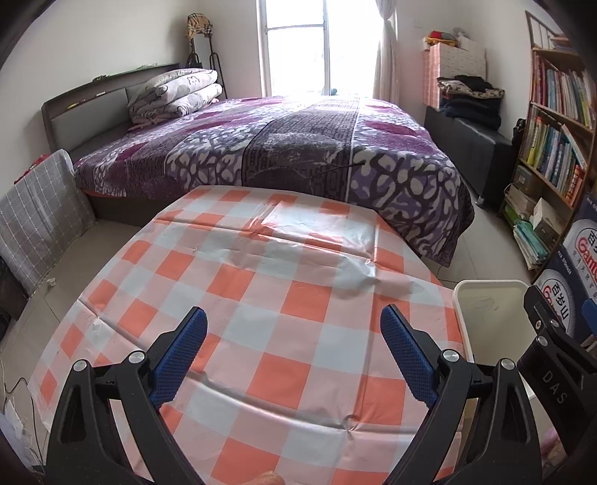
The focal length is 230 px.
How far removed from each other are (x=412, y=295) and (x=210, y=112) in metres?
1.51

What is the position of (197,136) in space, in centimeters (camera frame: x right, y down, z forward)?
(-32.4, -37.0, 65.6)

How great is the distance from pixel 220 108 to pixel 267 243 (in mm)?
1448

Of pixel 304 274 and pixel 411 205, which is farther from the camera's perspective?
pixel 411 205

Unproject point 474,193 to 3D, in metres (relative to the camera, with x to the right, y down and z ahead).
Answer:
(1.085, -0.320, 1.039)

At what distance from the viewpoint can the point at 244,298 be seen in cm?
30.0

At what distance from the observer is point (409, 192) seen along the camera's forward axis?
1.463 ft

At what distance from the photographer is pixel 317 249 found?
13.83 inches

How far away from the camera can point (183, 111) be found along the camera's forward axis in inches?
50.45

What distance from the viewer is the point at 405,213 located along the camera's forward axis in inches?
18.22

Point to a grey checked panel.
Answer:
[37,216]

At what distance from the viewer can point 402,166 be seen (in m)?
0.44

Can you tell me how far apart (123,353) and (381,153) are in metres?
0.60

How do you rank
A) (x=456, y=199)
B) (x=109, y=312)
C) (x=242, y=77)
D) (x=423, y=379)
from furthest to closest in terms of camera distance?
(x=242, y=77) → (x=456, y=199) → (x=109, y=312) → (x=423, y=379)

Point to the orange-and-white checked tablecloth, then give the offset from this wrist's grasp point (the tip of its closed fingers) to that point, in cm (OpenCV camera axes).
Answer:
[261,283], offset (-4.6, 1.6, 18.8)

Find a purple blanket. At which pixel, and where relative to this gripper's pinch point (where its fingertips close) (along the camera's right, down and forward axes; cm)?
[298, 149], offset (1.1, -26.2, 36.9)

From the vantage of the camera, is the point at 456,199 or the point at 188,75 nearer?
the point at 456,199

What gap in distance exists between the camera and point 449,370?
2.27 inches

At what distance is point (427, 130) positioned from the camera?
5.785 feet

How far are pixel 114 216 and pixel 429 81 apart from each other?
2.60 metres
